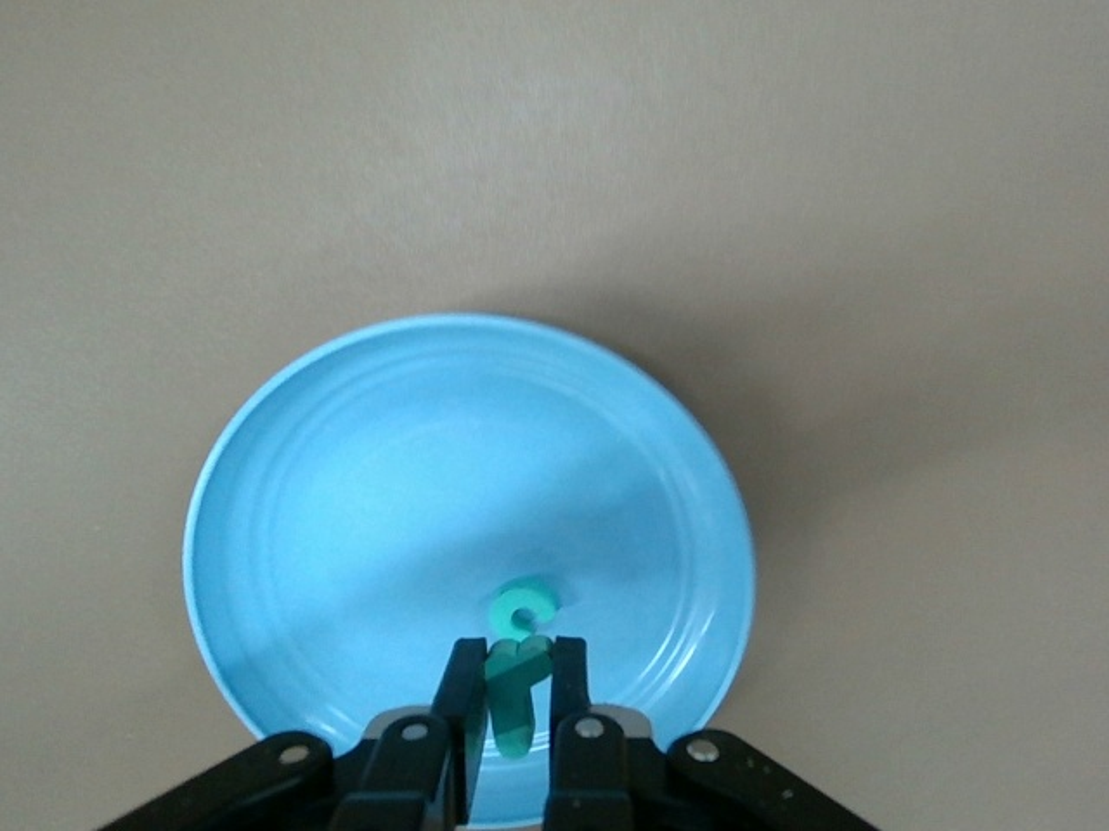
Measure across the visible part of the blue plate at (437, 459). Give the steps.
True size ≈ 18.9 cm
Edges: (187, 538), (748, 526)
Size in pixels = √((748 - 187)² + (538 - 526)²) = 561 px
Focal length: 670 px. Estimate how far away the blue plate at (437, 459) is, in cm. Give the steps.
Depth = focal length × true size / size in pixels = 670 × 18.9 / 561 = 22.6 cm
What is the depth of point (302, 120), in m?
0.218
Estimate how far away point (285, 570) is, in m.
0.251
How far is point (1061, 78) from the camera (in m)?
0.215
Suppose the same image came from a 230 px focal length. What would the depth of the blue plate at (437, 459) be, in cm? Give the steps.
Depth = focal length × true size / size in pixels = 230 × 18.9 / 561 = 7.7 cm
